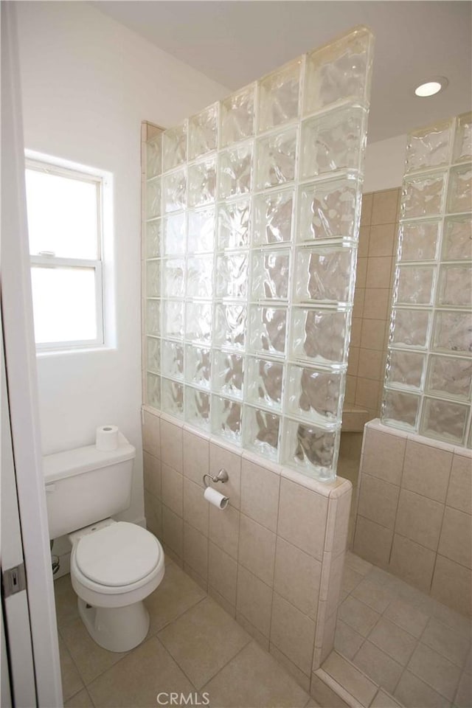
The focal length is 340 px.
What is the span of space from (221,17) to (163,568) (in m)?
2.39

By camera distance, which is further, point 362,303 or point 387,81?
point 362,303

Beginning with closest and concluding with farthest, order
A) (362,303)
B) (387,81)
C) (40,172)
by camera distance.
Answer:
(40,172), (387,81), (362,303)

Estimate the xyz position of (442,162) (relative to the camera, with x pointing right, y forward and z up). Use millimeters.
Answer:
(953, 1561, 885)

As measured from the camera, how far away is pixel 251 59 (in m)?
1.76

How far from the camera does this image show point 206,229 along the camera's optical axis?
1.53 meters

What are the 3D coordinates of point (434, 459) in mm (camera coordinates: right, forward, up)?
(969, 1652, -518)

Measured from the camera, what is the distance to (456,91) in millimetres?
2008

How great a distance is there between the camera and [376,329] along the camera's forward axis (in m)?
2.99

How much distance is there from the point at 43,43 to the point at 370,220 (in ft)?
8.27

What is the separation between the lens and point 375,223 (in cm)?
294

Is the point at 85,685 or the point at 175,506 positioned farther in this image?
the point at 175,506

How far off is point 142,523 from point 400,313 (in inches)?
76.7

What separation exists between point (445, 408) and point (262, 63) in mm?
2019

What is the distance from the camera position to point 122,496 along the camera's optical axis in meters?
1.77

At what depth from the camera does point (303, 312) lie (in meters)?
1.19

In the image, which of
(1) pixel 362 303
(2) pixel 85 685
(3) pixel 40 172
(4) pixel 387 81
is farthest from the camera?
(1) pixel 362 303

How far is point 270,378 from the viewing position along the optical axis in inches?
52.3

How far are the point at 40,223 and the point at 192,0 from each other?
1.15 metres

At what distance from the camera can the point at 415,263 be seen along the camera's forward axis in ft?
5.54

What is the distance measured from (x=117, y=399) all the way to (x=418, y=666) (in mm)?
1823

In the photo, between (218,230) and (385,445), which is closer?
(218,230)

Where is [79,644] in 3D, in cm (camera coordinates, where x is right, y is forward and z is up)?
(-69, 148, -127)
